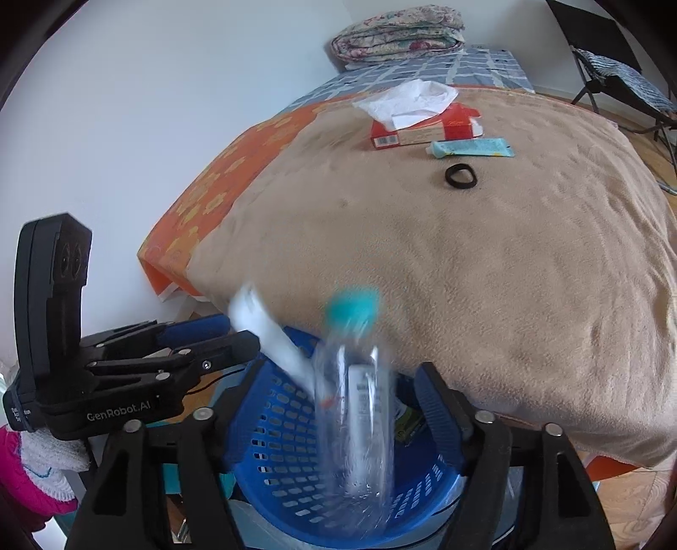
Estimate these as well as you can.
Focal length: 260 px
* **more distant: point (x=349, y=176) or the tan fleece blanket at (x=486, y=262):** point (x=349, y=176)
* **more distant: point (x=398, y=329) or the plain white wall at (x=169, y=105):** the plain white wall at (x=169, y=105)
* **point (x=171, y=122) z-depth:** 60.0 cm
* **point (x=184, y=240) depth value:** 44.7 cm
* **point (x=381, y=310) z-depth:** 19.5 cm
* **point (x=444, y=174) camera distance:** 23.2 cm
